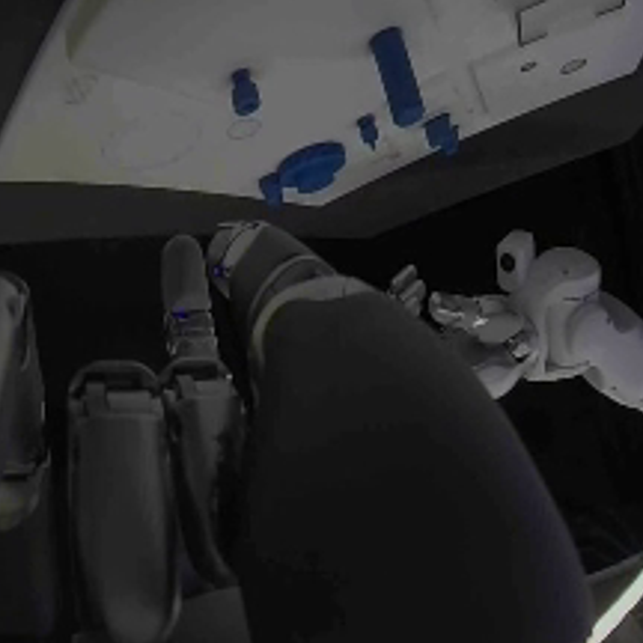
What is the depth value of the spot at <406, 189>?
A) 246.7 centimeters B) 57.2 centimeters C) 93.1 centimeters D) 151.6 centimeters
B)
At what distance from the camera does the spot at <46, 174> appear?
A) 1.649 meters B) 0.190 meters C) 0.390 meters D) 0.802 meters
B)
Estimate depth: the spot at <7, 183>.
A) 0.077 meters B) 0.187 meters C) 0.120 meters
B)
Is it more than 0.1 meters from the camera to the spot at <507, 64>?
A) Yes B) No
A)
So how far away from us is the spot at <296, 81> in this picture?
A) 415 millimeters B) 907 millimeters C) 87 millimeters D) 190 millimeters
D)
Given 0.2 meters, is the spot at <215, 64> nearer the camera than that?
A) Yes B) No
A)
